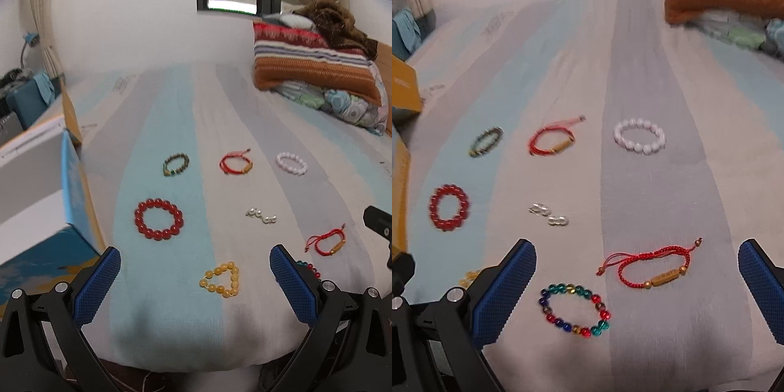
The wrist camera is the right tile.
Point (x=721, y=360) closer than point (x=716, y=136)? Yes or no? yes
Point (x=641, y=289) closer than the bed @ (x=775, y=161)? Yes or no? yes
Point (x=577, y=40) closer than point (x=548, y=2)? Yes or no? yes
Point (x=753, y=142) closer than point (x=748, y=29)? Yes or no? yes
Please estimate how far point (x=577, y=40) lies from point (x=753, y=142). about 0.578 meters
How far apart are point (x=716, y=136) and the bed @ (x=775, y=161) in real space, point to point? about 0.104 meters
